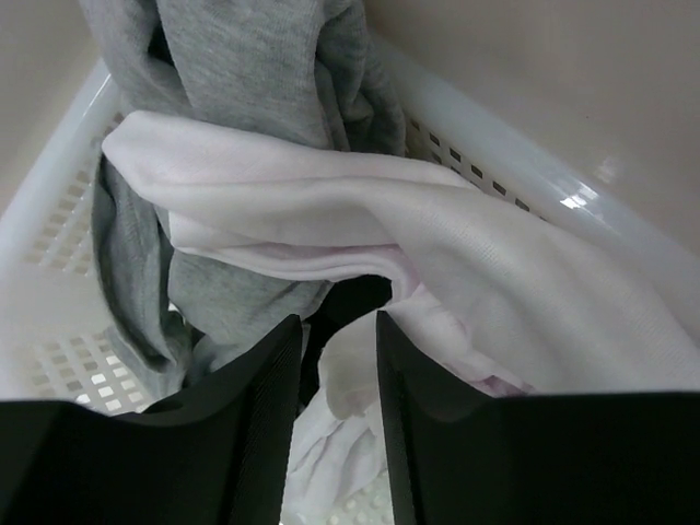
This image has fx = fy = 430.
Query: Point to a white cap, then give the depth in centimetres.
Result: I can't see the white cap here.
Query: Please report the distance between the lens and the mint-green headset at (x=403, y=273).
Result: I can't tell, because I don't see any mint-green headset.
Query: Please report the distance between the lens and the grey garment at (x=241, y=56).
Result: I'd estimate 10.7 cm.
